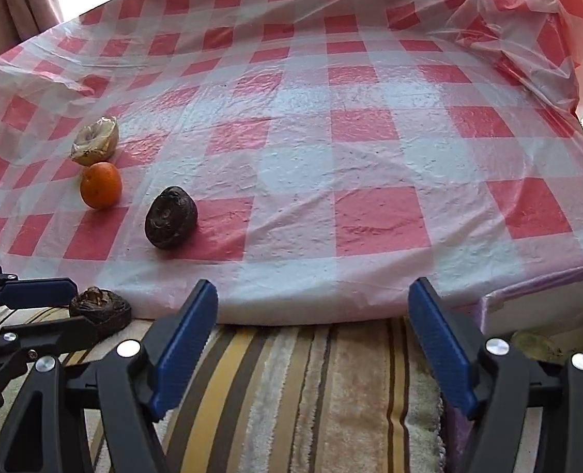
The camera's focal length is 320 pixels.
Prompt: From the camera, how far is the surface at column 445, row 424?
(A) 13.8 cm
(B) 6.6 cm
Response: (A)

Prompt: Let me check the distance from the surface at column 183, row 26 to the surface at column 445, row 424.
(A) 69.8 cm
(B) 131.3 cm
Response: (A)

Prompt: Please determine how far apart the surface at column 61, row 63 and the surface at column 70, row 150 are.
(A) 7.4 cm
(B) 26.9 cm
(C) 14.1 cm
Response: (B)

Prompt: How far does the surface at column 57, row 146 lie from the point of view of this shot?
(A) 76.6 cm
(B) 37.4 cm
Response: (B)

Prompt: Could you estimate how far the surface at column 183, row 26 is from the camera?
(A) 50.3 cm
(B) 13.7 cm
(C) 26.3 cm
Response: (A)

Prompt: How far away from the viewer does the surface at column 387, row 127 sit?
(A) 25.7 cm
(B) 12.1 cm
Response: (A)

